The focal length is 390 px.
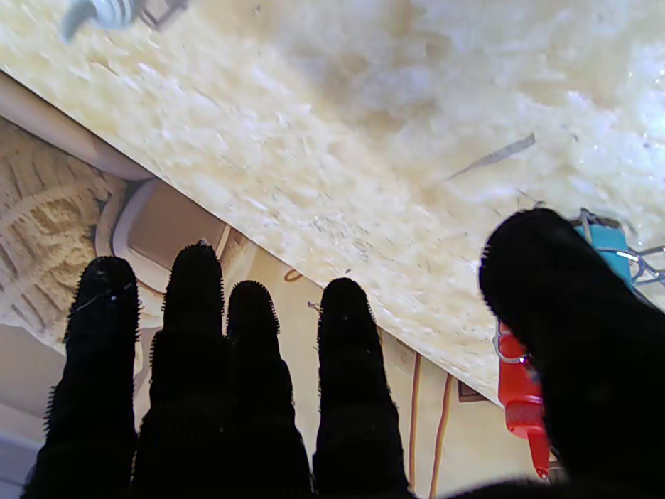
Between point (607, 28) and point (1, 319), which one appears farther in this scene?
point (1, 319)

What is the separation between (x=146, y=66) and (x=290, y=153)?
5.03 inches

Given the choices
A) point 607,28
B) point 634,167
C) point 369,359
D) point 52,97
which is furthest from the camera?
point 52,97

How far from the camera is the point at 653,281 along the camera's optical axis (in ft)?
1.13

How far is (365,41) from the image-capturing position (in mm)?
229

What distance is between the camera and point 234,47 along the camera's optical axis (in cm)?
25.0

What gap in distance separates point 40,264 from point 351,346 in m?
0.27

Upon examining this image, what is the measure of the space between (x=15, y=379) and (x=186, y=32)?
0.26 metres

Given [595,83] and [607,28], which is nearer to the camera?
[607,28]

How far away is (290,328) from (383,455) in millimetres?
355

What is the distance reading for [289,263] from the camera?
1.549ft

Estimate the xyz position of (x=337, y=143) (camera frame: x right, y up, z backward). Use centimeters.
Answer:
(0.2, 8.1, -30.0)

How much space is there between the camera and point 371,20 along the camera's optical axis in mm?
218

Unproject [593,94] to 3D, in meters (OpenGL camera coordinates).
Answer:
(0.139, 0.084, -0.228)

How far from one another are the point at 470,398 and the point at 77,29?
677mm

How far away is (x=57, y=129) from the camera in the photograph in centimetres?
32.9

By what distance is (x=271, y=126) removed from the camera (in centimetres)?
30.0

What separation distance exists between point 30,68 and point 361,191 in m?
0.30

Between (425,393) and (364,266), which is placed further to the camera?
(425,393)

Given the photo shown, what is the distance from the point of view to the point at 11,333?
24.0 cm

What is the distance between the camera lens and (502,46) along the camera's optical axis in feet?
0.71

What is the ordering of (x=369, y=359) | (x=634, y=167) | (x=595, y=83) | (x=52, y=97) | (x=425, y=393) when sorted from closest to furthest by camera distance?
(x=369, y=359) < (x=595, y=83) < (x=634, y=167) < (x=52, y=97) < (x=425, y=393)

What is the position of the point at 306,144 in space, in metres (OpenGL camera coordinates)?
(-0.022, 0.083, -0.309)
